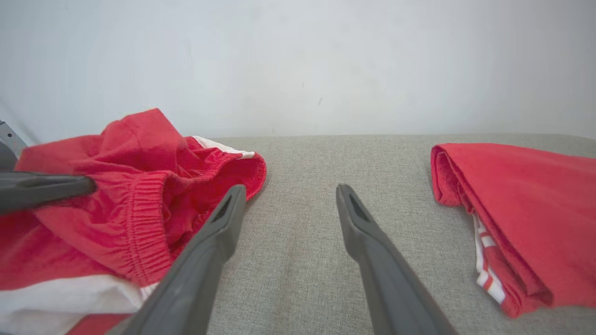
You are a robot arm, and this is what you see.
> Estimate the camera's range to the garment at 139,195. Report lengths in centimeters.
It's about 12 cm away.
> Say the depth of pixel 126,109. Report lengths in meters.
0.59 m from the camera.
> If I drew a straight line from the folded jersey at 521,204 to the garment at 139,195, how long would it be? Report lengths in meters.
It comes to 0.24 m.
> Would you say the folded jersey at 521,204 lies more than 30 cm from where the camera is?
no
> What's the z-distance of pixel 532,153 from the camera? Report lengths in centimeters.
20 cm.
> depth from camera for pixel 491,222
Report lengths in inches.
Looks like 6 in.
